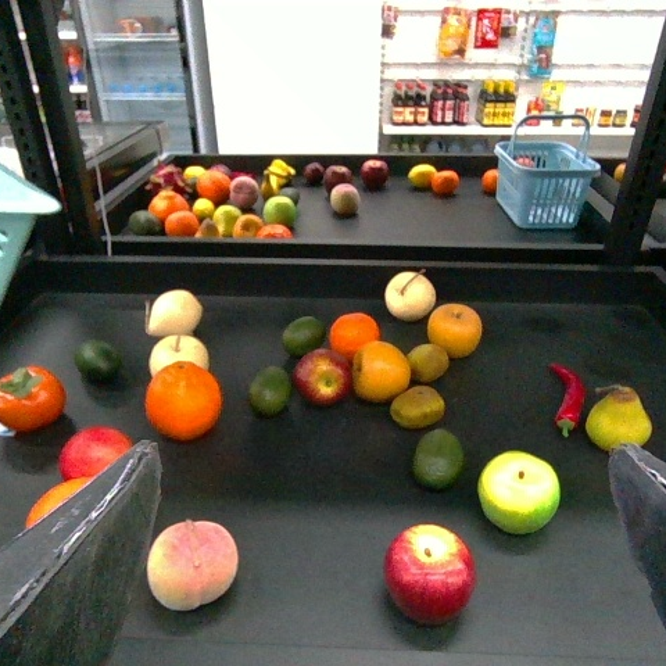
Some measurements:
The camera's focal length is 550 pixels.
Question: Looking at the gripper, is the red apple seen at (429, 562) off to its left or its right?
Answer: right

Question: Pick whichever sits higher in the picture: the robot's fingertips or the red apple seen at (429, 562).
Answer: the robot's fingertips

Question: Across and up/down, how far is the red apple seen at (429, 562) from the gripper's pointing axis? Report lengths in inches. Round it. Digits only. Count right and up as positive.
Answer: 3, -14

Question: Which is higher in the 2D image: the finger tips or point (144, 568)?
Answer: the finger tips

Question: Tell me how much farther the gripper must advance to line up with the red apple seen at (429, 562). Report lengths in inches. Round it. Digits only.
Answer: 10

